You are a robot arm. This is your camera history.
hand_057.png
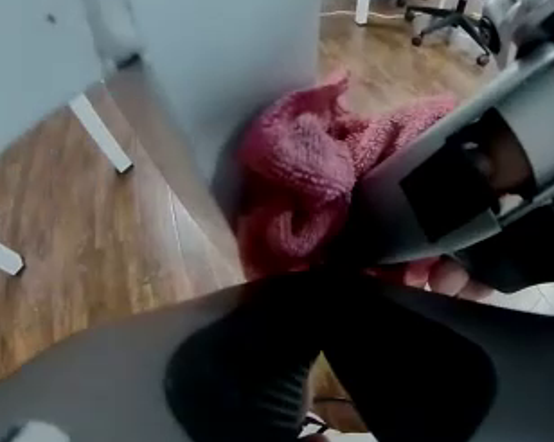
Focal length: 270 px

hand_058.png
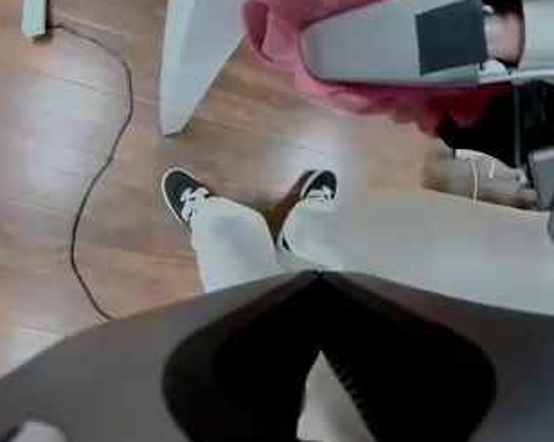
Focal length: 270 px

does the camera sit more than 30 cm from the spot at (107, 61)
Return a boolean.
True
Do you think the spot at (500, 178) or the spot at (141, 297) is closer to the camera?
Going with the spot at (141, 297).
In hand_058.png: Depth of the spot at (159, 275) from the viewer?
Approximately 74.6 cm.
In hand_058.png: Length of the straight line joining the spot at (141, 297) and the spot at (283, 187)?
My estimate is 51.8 cm.
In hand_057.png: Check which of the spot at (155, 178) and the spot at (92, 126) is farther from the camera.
I'd go with the spot at (155, 178).
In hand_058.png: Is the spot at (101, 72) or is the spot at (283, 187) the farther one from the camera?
The spot at (283, 187) is further.
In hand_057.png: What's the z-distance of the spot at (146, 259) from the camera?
The depth is 75.4 cm.
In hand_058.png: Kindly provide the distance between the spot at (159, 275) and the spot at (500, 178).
Roughly 222.1 cm in a straight line.
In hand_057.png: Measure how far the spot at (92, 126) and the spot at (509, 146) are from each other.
~91.8 cm
